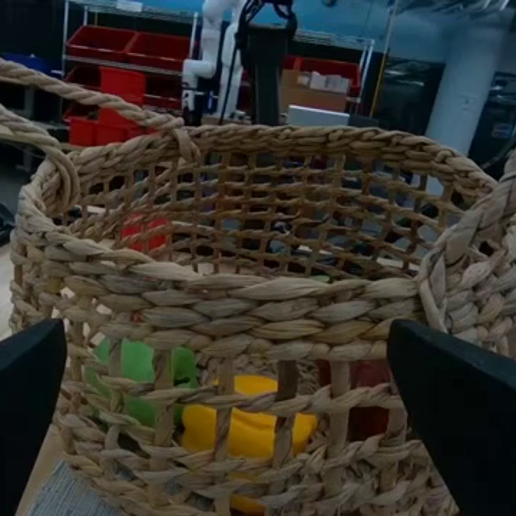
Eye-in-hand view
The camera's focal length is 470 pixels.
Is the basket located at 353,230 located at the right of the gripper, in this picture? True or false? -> true
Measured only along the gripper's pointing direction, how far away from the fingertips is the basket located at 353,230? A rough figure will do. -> 263 mm
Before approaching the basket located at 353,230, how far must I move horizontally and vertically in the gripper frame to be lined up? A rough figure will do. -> 118 mm right; 48 mm down
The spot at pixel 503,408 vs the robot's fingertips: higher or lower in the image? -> lower
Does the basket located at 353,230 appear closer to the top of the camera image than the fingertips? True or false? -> true
